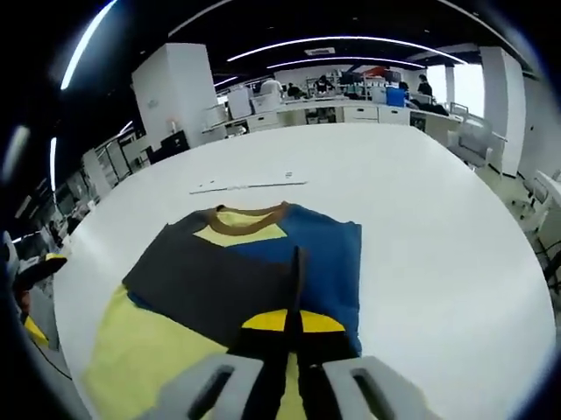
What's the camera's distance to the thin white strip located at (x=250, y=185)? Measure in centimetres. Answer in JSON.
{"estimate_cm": 37.4}

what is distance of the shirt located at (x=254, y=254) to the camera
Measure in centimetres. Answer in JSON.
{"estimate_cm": 21.6}

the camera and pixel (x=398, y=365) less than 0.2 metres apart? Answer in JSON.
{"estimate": true}

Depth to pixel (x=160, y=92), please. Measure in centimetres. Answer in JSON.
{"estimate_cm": 165.8}

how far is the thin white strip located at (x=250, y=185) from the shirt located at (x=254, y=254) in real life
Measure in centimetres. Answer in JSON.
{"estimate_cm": 20.1}

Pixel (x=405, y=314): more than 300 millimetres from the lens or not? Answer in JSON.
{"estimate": false}

